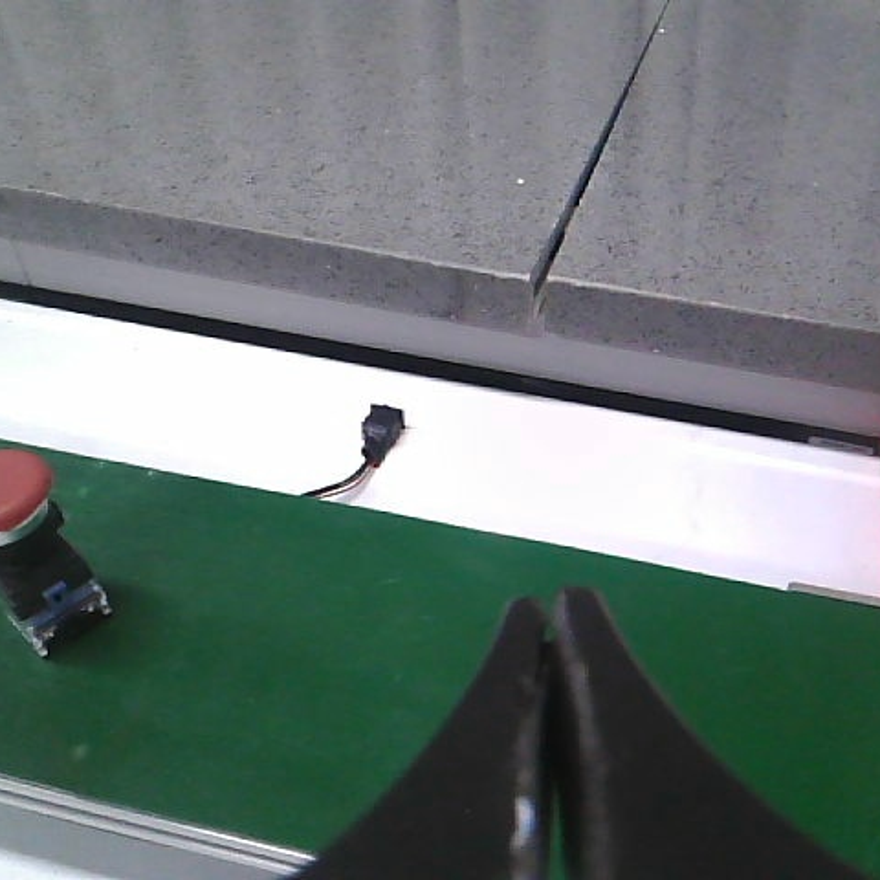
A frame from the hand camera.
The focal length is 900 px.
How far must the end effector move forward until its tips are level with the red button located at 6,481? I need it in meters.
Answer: 0.186 meters
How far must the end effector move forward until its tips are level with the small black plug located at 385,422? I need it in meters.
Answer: 0.402 meters
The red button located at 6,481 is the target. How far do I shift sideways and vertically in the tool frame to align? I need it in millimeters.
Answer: left by 189 millimeters, down by 59 millimeters
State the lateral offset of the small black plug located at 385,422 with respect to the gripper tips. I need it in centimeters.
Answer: left by 10.0 centimeters
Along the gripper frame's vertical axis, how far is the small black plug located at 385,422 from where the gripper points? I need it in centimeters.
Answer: down by 11.9 centimeters
